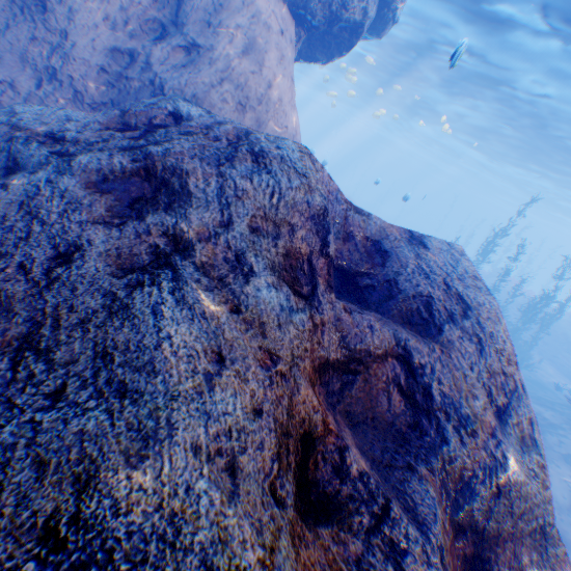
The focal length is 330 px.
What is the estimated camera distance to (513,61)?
1406cm

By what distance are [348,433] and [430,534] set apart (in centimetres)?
79

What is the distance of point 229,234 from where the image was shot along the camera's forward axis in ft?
9.35

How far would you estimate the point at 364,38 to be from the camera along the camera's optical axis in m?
9.71

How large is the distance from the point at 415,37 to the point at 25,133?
19749mm

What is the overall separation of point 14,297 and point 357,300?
3131 millimetres

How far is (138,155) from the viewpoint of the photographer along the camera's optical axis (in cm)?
332

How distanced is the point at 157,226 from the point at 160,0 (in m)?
6.96

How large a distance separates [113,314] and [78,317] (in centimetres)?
20

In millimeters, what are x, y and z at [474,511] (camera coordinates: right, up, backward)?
(1593, -1887, -2755)

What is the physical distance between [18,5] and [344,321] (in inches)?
329

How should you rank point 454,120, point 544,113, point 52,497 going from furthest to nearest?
point 454,120 → point 544,113 → point 52,497

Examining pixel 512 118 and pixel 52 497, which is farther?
pixel 512 118

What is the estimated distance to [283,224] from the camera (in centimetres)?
322

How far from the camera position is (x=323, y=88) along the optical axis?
44.7 metres

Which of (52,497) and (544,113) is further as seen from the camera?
(544,113)

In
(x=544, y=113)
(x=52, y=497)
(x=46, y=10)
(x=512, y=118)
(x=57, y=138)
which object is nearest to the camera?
(x=52, y=497)

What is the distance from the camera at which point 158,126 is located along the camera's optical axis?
4134mm

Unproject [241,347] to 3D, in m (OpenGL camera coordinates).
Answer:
(-0.28, -0.40, -2.19)

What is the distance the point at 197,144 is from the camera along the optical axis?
12.0 feet

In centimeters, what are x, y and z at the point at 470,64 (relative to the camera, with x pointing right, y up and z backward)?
(967, 1150, -1639)

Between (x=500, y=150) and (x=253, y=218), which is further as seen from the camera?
(x=500, y=150)

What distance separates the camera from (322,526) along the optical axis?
195cm
